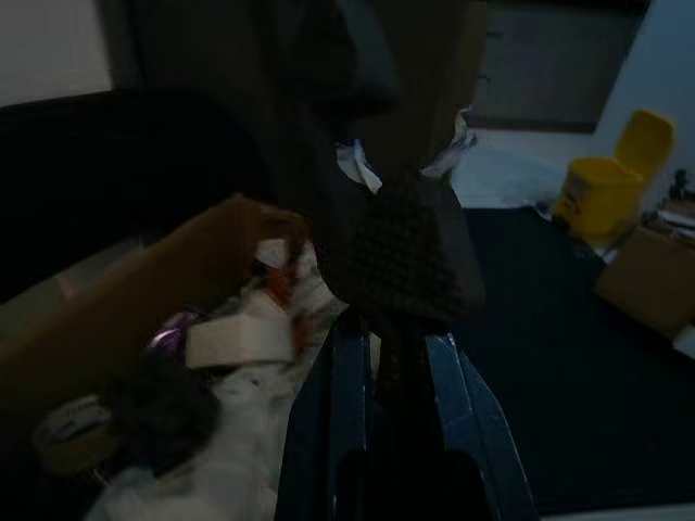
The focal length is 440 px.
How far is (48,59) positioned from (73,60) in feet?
0.09

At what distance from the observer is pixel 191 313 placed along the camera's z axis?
17.80 inches

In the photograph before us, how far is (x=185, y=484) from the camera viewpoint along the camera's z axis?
0.912ft

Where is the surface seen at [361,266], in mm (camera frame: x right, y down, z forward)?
(2, 2, 91)

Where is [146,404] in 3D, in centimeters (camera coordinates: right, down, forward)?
(-14.4, 10.2, 30.9)

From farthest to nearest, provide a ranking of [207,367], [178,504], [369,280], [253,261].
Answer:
[253,261], [207,367], [178,504], [369,280]

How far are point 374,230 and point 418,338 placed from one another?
2.3 centimetres

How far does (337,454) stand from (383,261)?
37mm

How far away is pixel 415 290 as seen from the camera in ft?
0.27

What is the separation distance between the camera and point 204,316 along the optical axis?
44.7 cm

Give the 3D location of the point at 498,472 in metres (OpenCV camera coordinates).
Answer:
(0.022, 0.031, 0.065)

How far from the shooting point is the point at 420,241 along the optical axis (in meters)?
0.08

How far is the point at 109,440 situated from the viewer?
12.01 inches

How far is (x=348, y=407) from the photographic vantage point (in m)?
0.07

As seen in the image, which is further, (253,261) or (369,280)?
(253,261)

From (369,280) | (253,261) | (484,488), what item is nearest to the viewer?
(484,488)

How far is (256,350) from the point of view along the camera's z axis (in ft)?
1.25

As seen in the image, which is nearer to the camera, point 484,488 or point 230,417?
point 484,488

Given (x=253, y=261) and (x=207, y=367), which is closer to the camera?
(x=207, y=367)

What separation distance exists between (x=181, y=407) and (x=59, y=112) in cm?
38.4

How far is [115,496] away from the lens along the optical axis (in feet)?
0.90

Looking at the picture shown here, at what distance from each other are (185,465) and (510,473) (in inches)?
10.93
